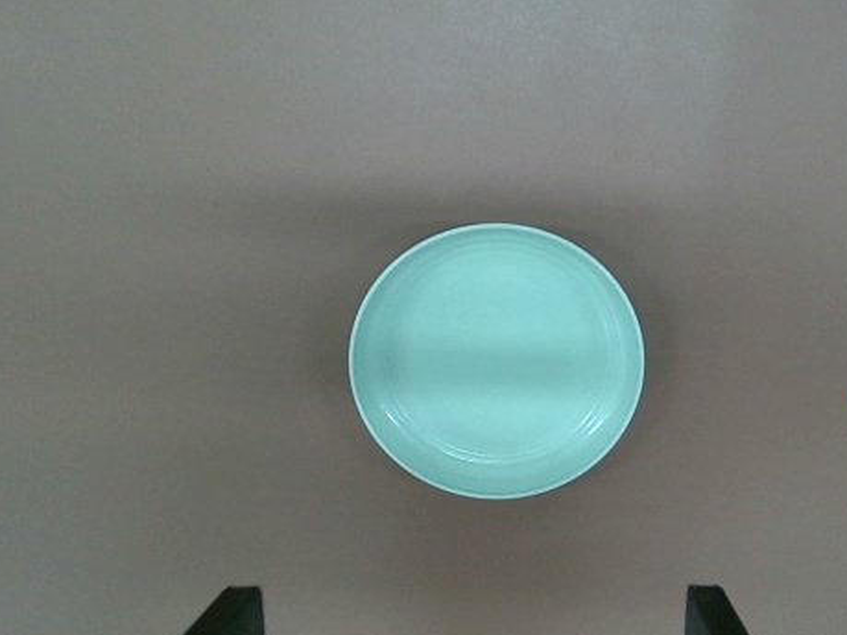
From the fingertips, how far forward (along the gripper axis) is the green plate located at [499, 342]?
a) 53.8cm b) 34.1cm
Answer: b) 34.1cm
